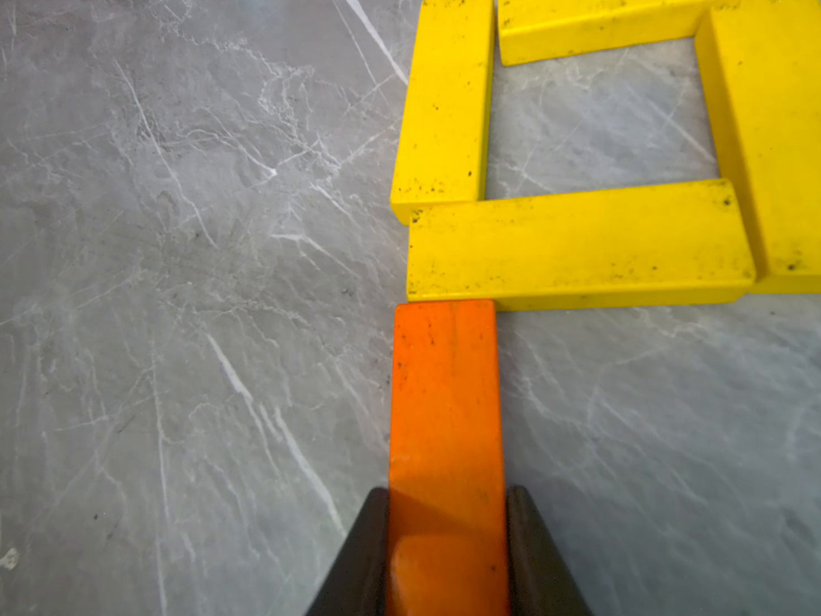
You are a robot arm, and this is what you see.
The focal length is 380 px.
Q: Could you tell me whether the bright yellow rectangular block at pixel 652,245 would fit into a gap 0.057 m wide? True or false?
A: true
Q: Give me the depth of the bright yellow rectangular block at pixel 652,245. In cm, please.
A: Close to 10.1 cm.
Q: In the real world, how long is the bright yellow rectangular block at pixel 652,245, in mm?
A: Roughly 91 mm at its longest.
